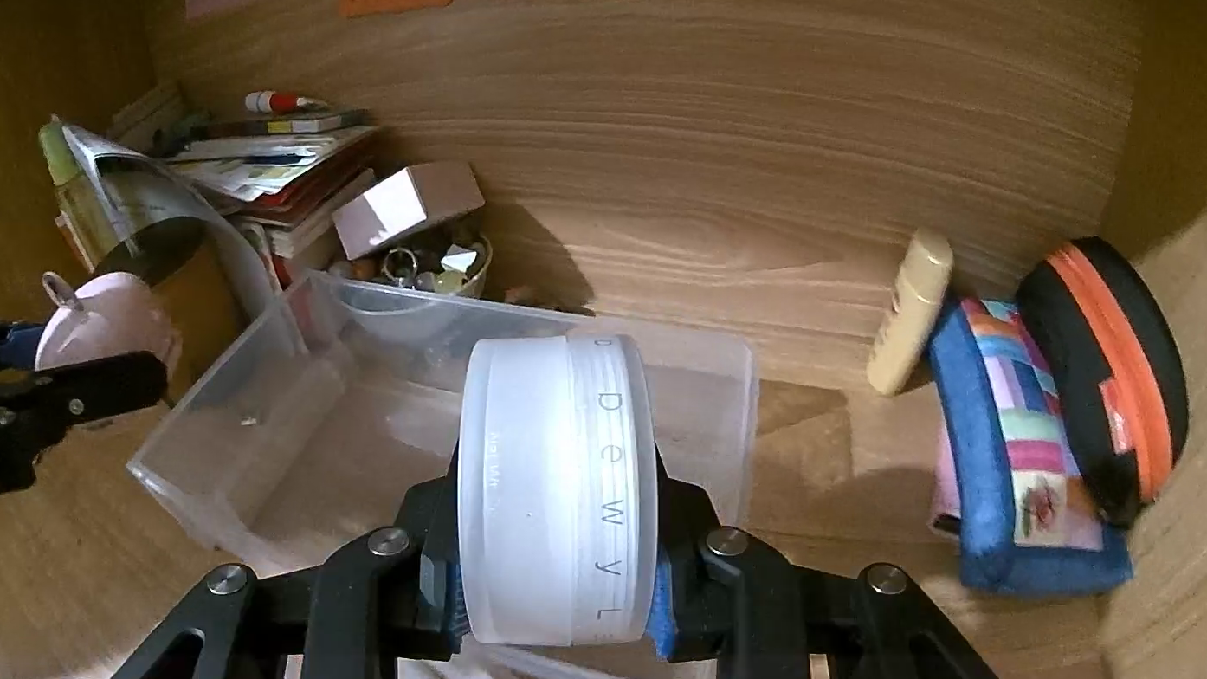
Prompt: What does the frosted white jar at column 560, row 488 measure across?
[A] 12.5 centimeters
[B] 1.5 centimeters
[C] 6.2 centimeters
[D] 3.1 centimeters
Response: [D] 3.1 centimeters

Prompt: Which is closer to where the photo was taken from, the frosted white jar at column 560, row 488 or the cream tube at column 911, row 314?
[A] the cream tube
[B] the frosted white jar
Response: [B] the frosted white jar

